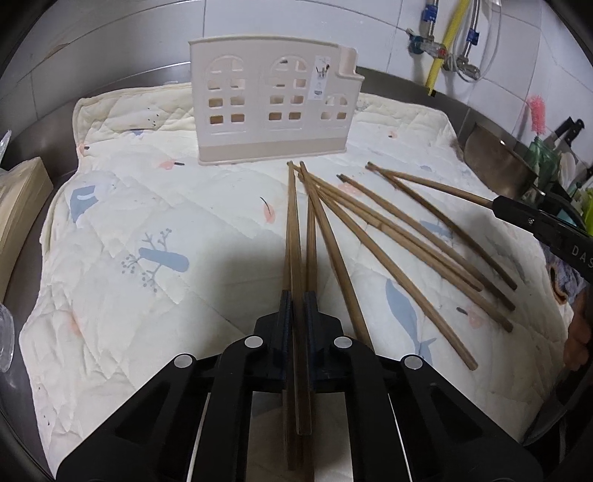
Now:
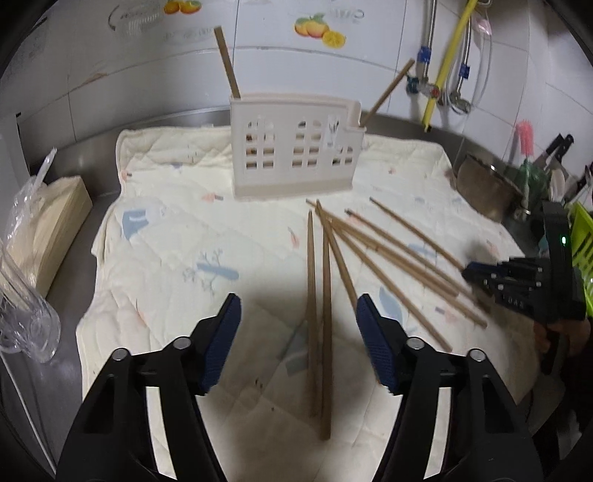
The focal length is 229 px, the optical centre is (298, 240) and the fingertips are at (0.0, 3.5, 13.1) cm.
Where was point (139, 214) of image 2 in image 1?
[88, 192]
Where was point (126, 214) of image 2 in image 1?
[75, 192]
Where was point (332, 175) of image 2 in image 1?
[321, 133]
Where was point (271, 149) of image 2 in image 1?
[241, 98]
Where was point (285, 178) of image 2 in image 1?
[260, 136]
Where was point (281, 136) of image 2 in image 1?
[254, 81]
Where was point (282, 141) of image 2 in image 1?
[255, 88]
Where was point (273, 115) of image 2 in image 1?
[243, 54]
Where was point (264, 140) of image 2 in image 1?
[231, 86]
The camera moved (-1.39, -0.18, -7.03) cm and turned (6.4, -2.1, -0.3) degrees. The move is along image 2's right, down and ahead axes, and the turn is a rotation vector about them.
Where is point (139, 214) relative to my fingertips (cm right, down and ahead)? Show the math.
Match in image 1: (88, 192)
Lens distortion: too large to triangulate
Estimated depth ≈ 25.1 cm
Right of the camera ≈ -21.4 cm
Down from the camera ≈ -3.4 cm
From the fingertips = (right, down, depth) - fingertips = (-21.4, -3.4, 25.1) - (0.0, 3.5, 13.1) = (-21.4, -6.9, 12.0) cm
Between the fingers? no
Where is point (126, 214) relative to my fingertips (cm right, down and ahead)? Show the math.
Match in image 1: (75, 192)
Lens distortion: too large to triangulate
Estimated depth ≈ 24.4 cm
Right of the camera ≈ -23.2 cm
Down from the camera ≈ -3.5 cm
From the fingertips = (right, down, depth) - fingertips = (-23.2, -3.5, 24.4) - (0.0, 3.5, 13.1) = (-23.2, -7.0, 11.3) cm
Between the fingers? no
